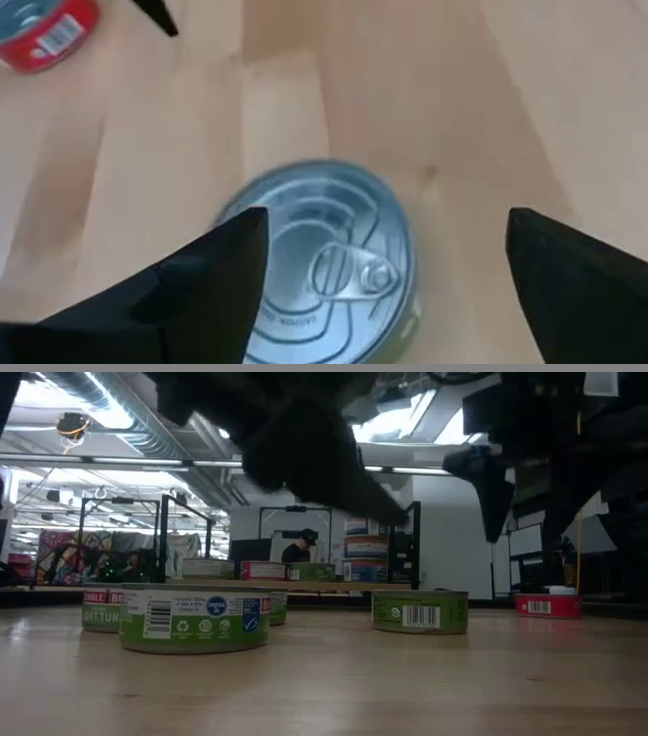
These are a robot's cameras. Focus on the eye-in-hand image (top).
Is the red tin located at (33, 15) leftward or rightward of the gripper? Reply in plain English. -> The side of the gripper that the red tin located at (33, 15) is on is the left.
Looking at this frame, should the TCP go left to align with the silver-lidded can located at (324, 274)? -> yes
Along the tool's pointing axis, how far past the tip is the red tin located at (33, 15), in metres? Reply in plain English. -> Along the gripper's pointing direction, the red tin located at (33, 15) lies ahead of the fingertips by 0.253 metres.
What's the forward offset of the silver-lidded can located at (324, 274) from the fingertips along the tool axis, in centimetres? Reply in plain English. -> The silver-lidded can located at (324, 274) lies ahead of the gripper tips, along the gripper axis, by 4.9 centimetres.
